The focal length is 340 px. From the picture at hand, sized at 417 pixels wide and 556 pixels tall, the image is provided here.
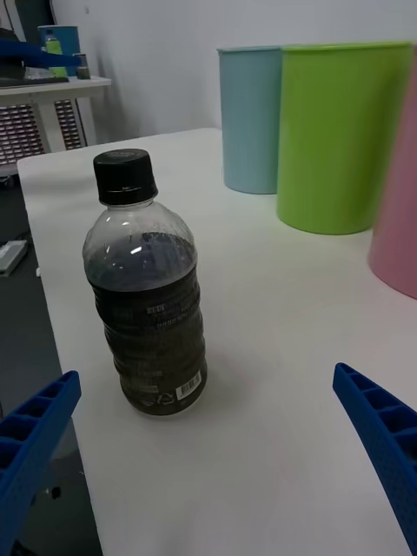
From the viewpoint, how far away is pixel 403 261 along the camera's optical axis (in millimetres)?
346

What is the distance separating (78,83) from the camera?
146.6cm

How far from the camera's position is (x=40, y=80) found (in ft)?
4.985

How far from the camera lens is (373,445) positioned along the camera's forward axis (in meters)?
0.109

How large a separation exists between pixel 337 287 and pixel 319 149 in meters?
0.174

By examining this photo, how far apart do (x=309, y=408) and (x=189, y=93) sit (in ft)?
3.956

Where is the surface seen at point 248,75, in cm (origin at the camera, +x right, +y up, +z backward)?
(6.5, 30.9, -50.9)

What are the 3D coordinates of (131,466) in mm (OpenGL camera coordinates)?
(-48, -123, -224)

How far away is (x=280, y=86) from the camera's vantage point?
504 mm

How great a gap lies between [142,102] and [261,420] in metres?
1.717

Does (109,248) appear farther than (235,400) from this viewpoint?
No

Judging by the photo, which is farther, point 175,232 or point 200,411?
point 200,411

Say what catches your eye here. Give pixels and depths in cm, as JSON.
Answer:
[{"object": "bottle", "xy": [147, 287], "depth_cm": 18.7}]

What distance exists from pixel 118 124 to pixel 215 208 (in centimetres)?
183.6

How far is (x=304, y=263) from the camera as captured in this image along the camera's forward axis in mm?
417

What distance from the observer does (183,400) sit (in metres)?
0.248

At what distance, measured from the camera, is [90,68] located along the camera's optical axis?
226.5 cm

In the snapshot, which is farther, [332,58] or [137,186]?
[332,58]
